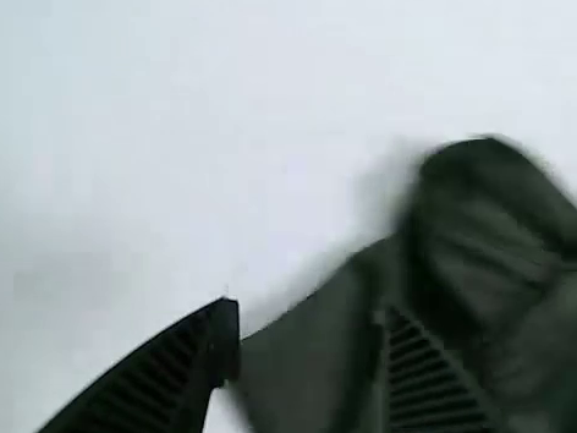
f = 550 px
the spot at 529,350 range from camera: 24.1 cm
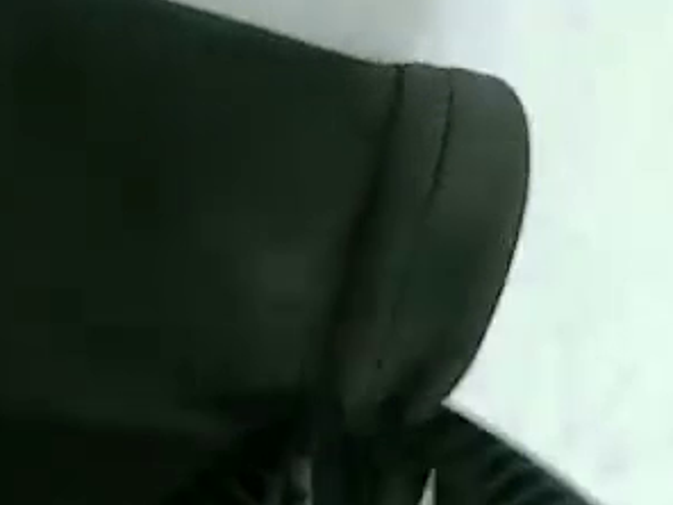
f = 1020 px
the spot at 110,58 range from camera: 13.8 cm
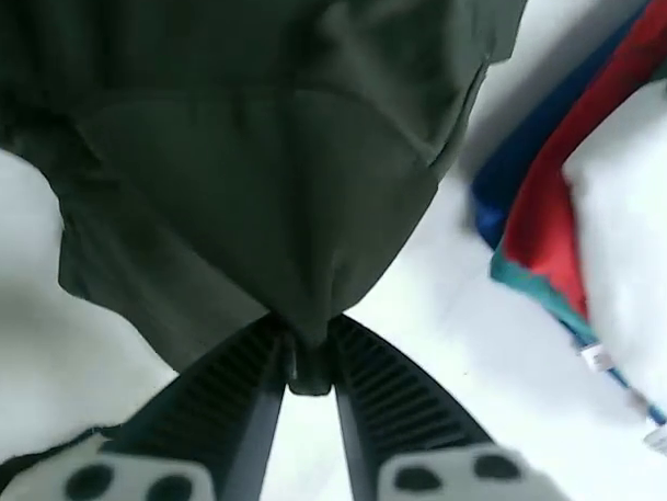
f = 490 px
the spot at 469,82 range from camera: 20.5 cm
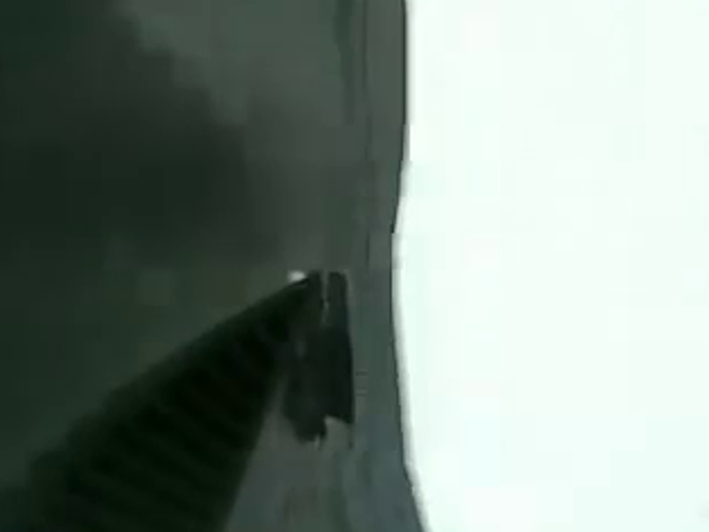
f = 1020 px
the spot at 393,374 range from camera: 27.2 cm
